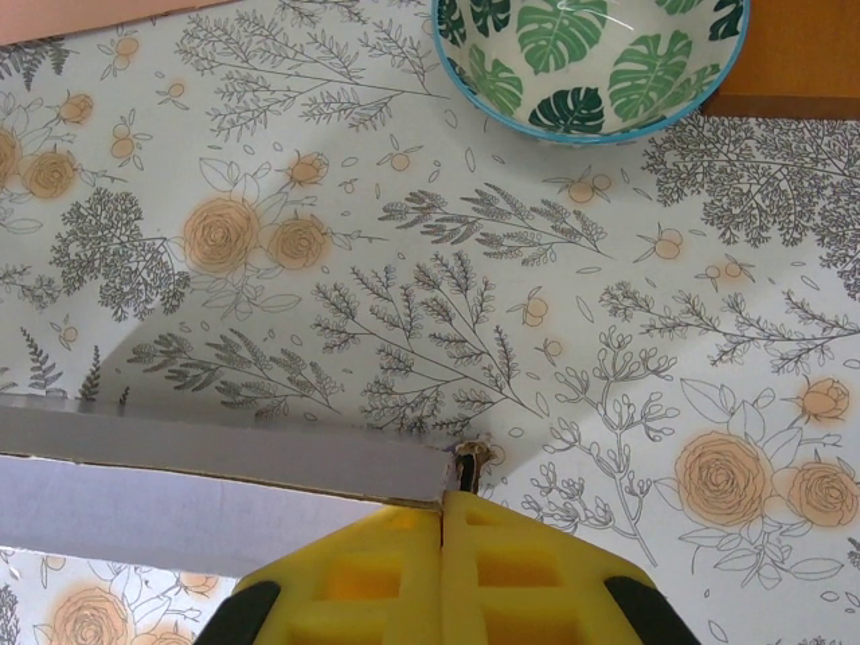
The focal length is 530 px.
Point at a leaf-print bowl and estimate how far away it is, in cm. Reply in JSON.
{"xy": [566, 70], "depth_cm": 25.1}
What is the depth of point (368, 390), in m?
0.245
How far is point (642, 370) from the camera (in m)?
0.234
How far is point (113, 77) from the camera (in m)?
0.288
